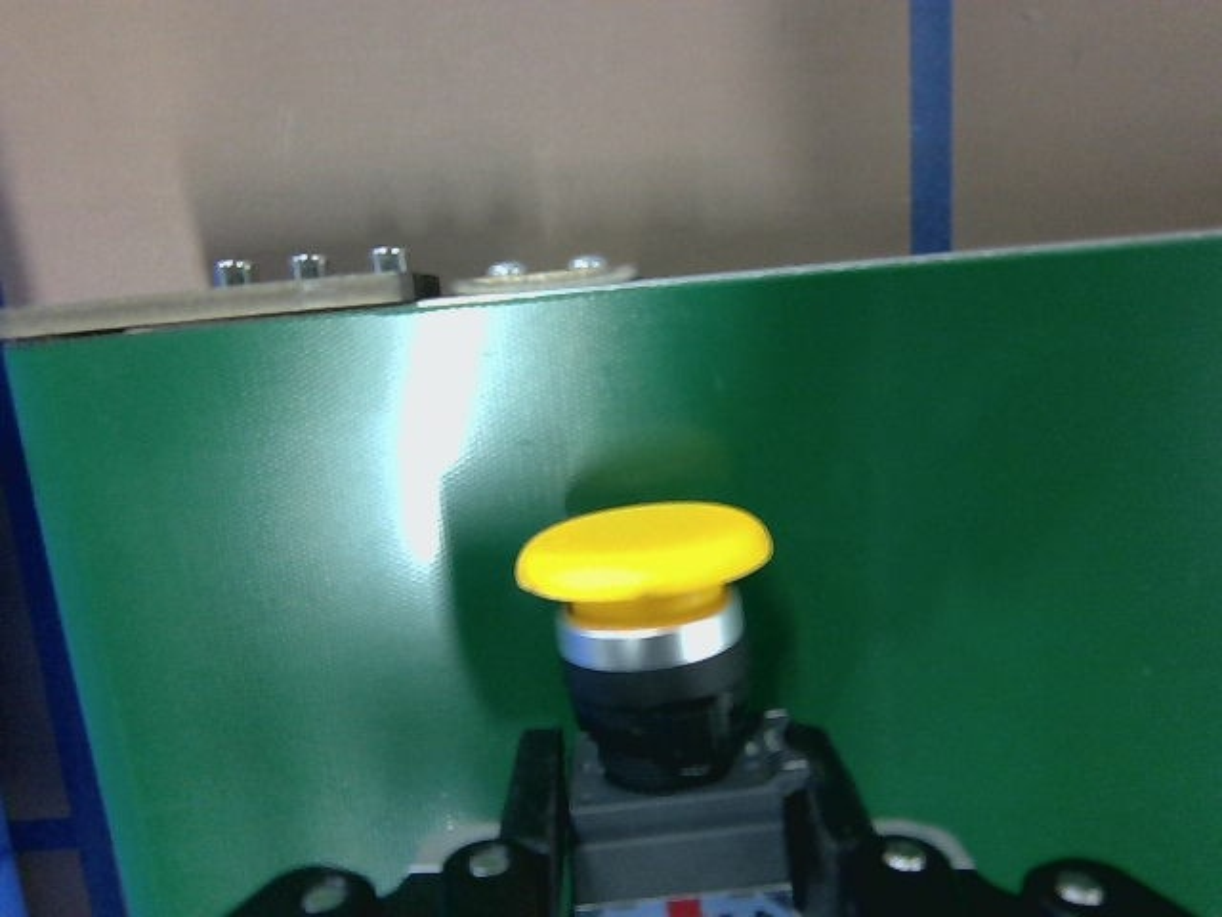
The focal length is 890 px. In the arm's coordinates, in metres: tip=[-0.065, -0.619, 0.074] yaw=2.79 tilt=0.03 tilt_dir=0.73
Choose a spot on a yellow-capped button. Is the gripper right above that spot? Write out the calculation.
Yellow-capped button: at (648, 554)
Where the gripper would land: (684, 779)
Offset right in the image ≈ -0.006 m
Offset up in the image ≈ 0.046 m
Image right, in the arm's axes = (cos(yaw), sin(yaw)) = (cos(2.79), sin(2.79)) = (-0.939, 0.344)
Image up, in the arm's axes = (-sin(yaw), cos(yaw)) = (-0.344, -0.939)
Move = offset right · image right + offset up · image up = -0.006 · (-0.939, 0.344) + 0.046 · (-0.344, -0.939) = (-0.010, -0.045) m
Goal = tip + move = (-0.065, -0.619) + (-0.010, -0.045) = (-0.075, -0.664) m
Distance to move = √((-0.010)² + (-0.045)²) = 0.046 m
Lined up (within 0.02 m)? 0.046 ≥ 0.02, so no
